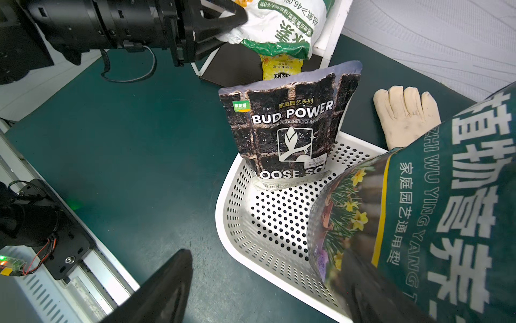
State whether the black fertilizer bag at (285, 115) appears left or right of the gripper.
right
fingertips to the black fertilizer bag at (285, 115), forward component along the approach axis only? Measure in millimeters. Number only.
170
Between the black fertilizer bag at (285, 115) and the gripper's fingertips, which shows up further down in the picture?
the gripper's fingertips
